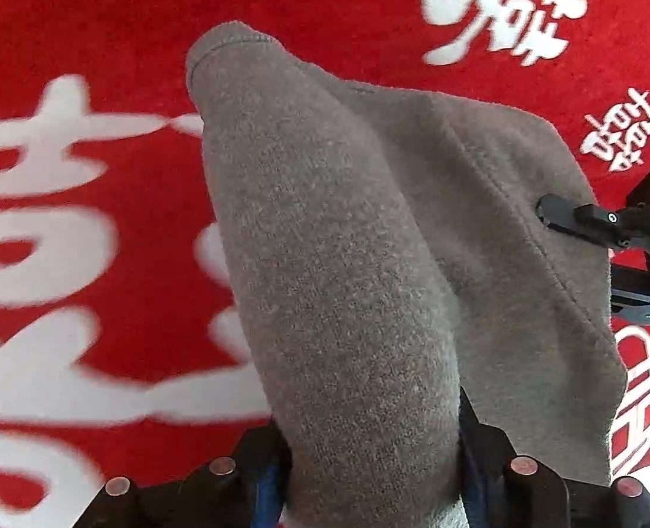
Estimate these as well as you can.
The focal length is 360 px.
From the small grey knit garment at (371, 265), how far is the point at (314, 468), in inches? Don't guess: give absent if it isn't shown.
around 2.1 inches
